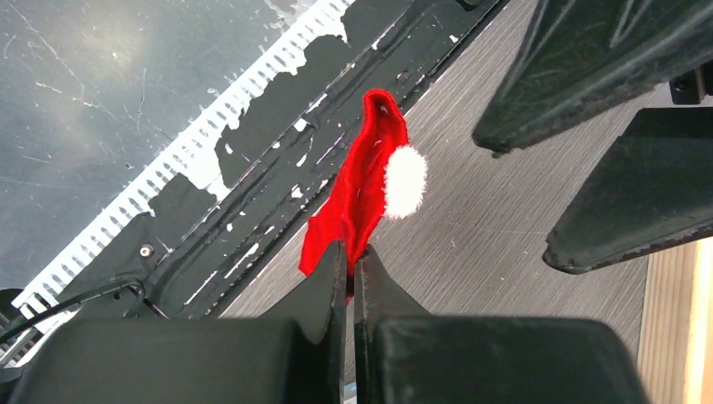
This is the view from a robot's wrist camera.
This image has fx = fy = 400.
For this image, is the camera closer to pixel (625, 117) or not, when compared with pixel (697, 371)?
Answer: Nope
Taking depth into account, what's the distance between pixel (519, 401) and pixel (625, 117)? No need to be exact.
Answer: Around 48 cm
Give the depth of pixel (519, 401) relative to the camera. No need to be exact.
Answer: Around 3 cm
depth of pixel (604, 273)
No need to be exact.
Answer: Around 39 cm
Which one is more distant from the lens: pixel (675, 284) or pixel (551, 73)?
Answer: Pixel (675, 284)
